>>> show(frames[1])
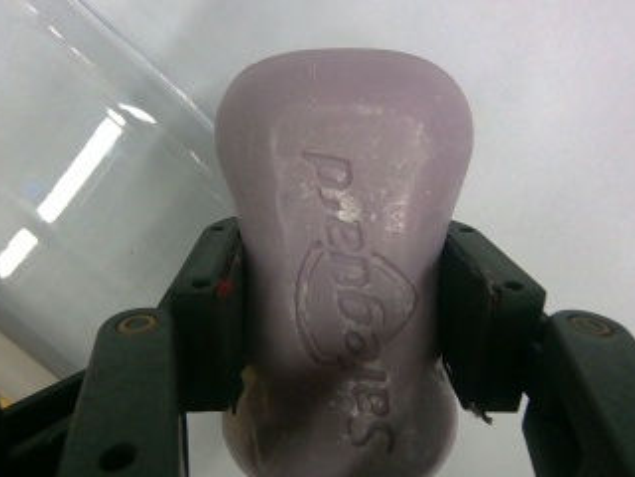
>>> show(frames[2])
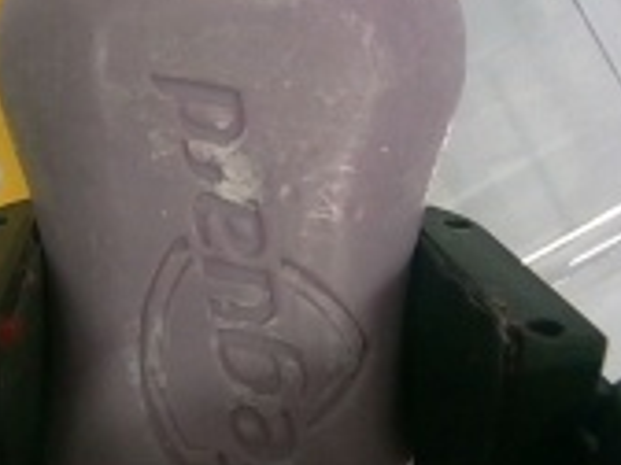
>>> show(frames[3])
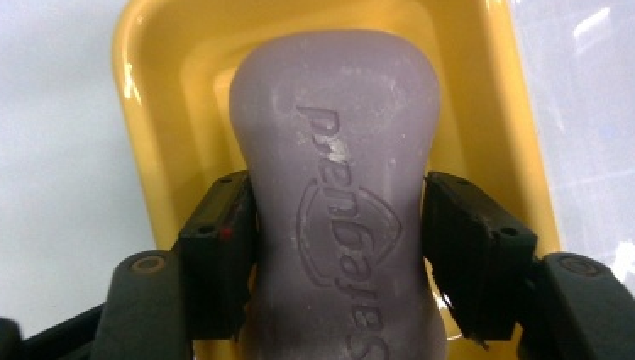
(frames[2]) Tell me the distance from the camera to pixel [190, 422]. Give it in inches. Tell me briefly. Roughly 3.0 inches.
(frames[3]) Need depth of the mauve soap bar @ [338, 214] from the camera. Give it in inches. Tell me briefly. 3.0 inches.
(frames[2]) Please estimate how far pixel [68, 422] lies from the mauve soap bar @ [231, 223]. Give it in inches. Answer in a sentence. It's about 1.1 inches.
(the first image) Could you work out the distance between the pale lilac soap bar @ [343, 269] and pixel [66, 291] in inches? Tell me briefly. Estimated: 4.4 inches.
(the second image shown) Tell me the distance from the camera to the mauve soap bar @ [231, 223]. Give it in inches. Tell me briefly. Somewhere near 3.1 inches.
